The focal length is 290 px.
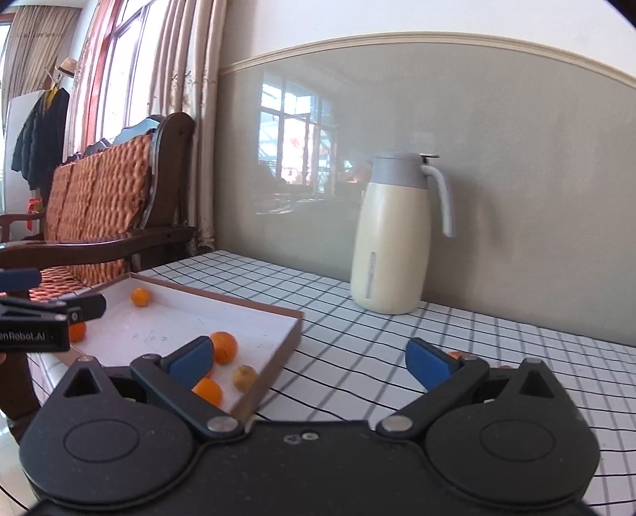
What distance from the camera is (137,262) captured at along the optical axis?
694 millimetres

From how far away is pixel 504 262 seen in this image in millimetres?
487

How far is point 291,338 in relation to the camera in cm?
35.0

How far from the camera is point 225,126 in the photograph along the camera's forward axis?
0.773 m

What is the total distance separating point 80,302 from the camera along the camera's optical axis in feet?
0.516

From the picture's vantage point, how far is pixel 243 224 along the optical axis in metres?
0.810

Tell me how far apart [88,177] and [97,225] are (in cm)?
36.6

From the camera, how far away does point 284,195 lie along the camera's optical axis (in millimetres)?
719

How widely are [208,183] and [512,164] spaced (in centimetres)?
76.7

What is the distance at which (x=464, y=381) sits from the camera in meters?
0.072

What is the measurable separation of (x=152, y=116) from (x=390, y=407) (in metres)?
1.031

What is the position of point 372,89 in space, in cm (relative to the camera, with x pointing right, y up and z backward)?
(13.2, 39.0, -54.3)

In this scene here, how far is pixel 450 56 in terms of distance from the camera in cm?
43.7

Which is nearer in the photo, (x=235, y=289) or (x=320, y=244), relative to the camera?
(x=235, y=289)

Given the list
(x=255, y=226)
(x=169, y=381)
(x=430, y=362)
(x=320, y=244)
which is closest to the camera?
(x=169, y=381)

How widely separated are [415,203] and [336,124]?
0.971ft

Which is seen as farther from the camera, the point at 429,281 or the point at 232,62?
the point at 232,62

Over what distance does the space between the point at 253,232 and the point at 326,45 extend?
0.533m

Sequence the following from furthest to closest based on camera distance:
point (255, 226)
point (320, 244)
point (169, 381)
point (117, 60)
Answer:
point (117, 60)
point (255, 226)
point (320, 244)
point (169, 381)

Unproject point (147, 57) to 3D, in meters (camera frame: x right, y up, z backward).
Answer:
(-0.881, 1.150, -1.106)

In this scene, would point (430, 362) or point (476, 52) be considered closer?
point (430, 362)

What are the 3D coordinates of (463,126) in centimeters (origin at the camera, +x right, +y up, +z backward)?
(29.4, 27.8, -47.1)

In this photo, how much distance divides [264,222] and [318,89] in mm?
367
